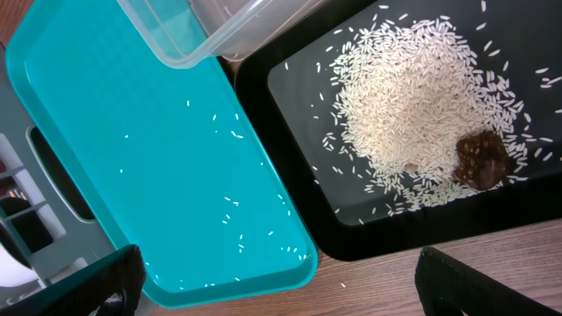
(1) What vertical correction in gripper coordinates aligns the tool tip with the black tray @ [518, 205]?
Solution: Down: 0.048 m.
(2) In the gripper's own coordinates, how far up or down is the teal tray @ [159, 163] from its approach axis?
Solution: Down: 0.077 m.
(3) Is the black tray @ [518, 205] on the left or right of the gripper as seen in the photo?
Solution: Right.
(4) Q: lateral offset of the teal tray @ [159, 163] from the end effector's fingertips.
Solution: Left: 0.144 m.
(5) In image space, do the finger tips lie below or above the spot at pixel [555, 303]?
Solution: Above.
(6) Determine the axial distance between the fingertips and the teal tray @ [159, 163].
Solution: 0.233 m.
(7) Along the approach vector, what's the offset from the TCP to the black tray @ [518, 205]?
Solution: 0.104 m.
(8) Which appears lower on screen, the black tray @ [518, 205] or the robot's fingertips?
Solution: The robot's fingertips.
